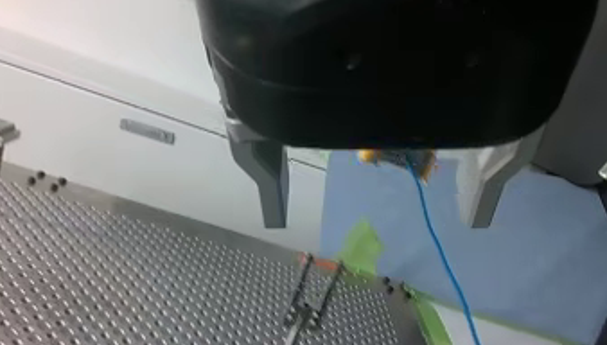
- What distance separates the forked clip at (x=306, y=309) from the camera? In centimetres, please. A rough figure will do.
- 42 cm
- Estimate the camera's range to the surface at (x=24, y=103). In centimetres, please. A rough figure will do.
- 122 cm
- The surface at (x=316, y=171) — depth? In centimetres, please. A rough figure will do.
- 127 cm
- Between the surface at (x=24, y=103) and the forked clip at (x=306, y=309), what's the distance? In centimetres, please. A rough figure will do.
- 103 cm
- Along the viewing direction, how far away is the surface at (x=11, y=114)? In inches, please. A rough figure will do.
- 48 in
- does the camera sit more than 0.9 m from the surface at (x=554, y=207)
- Yep
